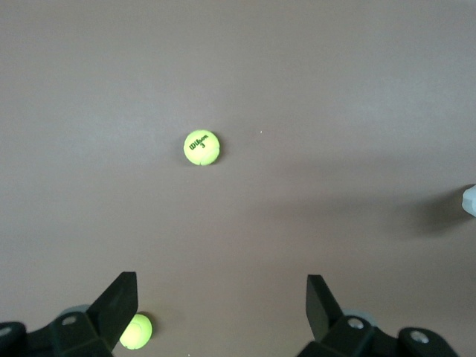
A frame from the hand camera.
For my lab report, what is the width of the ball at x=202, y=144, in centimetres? The ball at x=202, y=144 is roughly 6.5 centimetres across.
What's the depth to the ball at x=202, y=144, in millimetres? The distance between the lens and the ball at x=202, y=144 is 531 millimetres.
